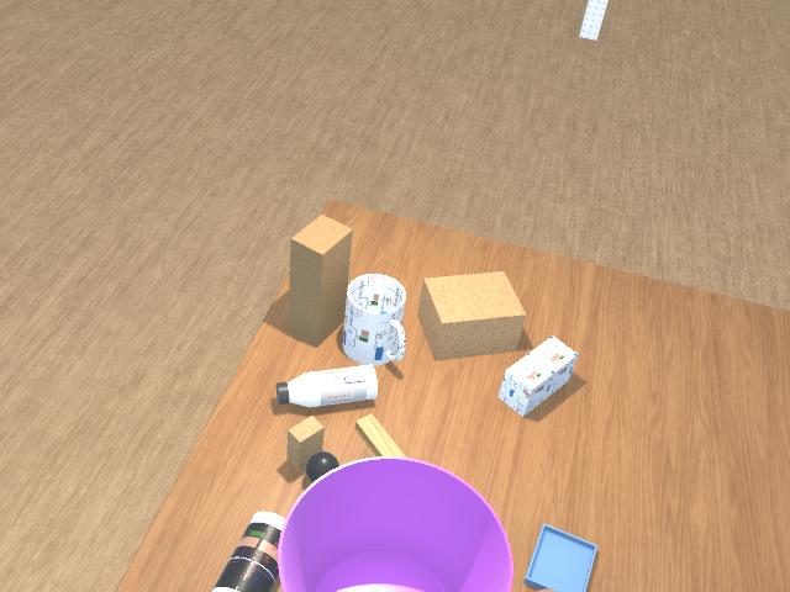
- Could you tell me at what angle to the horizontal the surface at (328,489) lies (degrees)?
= 82
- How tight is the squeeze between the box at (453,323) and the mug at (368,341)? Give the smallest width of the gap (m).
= 0.046
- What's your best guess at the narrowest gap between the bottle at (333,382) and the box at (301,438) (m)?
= 0.050
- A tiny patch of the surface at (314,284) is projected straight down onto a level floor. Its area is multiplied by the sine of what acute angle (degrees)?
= 0
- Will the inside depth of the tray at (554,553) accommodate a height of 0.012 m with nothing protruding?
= nope
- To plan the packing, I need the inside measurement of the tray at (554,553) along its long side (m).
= 0.077
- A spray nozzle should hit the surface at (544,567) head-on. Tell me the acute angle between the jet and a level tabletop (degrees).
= 90
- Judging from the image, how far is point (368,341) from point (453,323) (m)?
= 0.123
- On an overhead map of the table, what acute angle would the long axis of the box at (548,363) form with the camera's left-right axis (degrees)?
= 44
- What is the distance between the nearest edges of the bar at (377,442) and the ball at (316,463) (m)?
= 0.060
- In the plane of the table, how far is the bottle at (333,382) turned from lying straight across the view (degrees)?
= 15
